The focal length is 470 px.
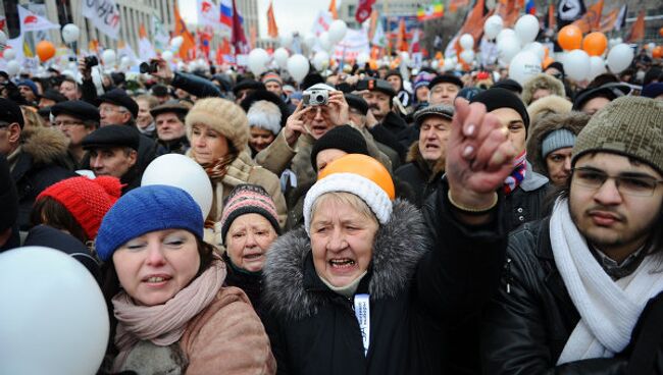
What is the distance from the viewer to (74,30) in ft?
37.0

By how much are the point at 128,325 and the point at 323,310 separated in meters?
0.71

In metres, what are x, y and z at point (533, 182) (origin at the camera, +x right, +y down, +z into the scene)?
(1.28, -0.03, 2.97)

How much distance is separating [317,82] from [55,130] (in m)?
4.35

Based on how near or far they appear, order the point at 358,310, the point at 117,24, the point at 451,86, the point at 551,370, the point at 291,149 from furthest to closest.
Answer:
the point at 117,24, the point at 451,86, the point at 291,149, the point at 358,310, the point at 551,370

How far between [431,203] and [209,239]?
4.71 ft

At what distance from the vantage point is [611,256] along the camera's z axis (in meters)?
1.58

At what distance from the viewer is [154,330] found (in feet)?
5.30

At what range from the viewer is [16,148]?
363 cm

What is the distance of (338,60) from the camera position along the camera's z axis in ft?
67.5

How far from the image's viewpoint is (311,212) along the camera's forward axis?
6.69 feet

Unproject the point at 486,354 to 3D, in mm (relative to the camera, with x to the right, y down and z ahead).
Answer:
(533, 575, 1619)

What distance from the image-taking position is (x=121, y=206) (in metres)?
1.75

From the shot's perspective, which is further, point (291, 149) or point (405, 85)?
point (405, 85)

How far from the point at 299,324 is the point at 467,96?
381cm

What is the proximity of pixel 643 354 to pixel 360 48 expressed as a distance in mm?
15040

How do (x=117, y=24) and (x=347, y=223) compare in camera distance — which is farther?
(x=117, y=24)

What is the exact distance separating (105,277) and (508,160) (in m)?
1.53

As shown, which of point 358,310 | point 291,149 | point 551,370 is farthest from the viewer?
point 291,149

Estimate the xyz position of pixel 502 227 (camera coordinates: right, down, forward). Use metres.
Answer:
(0.50, 0.12, 1.37)

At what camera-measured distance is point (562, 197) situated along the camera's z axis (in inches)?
68.6

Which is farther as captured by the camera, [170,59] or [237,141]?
[170,59]

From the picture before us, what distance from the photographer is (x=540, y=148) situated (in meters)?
3.49
